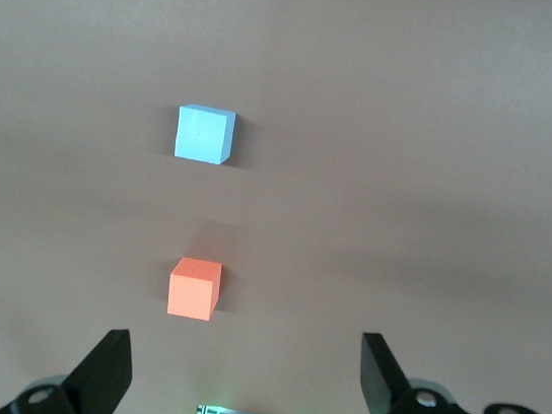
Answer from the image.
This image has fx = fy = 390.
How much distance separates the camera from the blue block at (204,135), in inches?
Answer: 18.7 in
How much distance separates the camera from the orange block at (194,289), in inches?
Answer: 21.4 in
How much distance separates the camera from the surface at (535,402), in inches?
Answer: 24.6 in
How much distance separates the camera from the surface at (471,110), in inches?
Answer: 19.7 in
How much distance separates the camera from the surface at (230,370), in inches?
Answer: 25.5 in
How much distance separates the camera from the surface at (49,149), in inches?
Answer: 21.9 in
